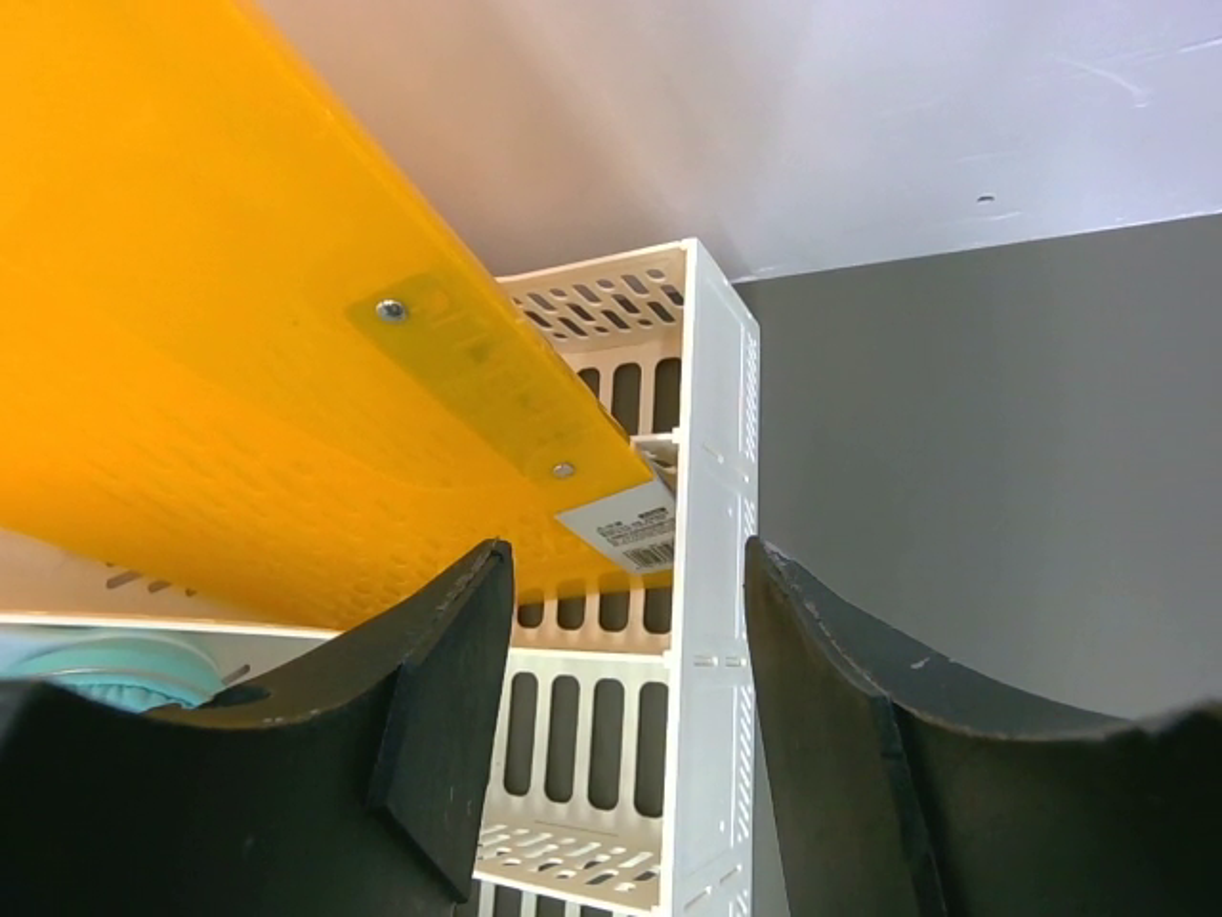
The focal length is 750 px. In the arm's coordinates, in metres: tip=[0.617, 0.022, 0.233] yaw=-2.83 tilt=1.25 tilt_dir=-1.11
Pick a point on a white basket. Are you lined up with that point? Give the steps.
White basket: pixel (705, 556)
Going straight down, the gripper lands at: (822, 649)
Offset right in the picture ~ -0.029 m
Offset up in the picture ~ 0.029 m
Picture right, in the arm's axes = (cos(yaw), sin(yaw)) = (cos(-2.83), sin(-2.83)) = (-0.952, -0.307)
Picture up, in the arm's axes = (-sin(yaw), cos(yaw)) = (0.307, -0.952)
Move = offset right * picture right + offset up * picture up = -0.029 * (-0.952, -0.307) + 0.029 * (0.307, -0.952) = (0.037, -0.019) m
Target = tip + move = (0.617, 0.022) + (0.037, -0.019) = (0.654, 0.003) m
Distance to move = sqrt(0.037**2 + (-0.019)**2) = 0.042 m
Lined up (within 0.02 m)? 0.042 >= 0.02, so no
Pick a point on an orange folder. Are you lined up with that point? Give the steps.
Orange folder: pixel (210, 342)
Going straight down, the gripper lands at: (822, 649)
Offset right in the picture ~ -0.125 m
Offset up in the picture ~ 0.072 m
Picture right, in the arm's axes = (cos(yaw), sin(yaw)) = (cos(-2.83), sin(-2.83)) = (-0.952, -0.307)
Picture up, in the arm's axes = (-sin(yaw), cos(yaw)) = (0.307, -0.952)
Move = offset right * picture right + offset up * picture up = -0.125 * (-0.952, -0.307) + 0.072 * (0.307, -0.952) = (0.141, -0.030) m
Target = tip + move = (0.617, 0.022) + (0.141, -0.030) = (0.758, -0.008) m
Distance to move = sqrt(0.141**2 + (-0.030)**2) = 0.144 m
Lined up (within 0.02 m)? 0.144 >= 0.02, so no
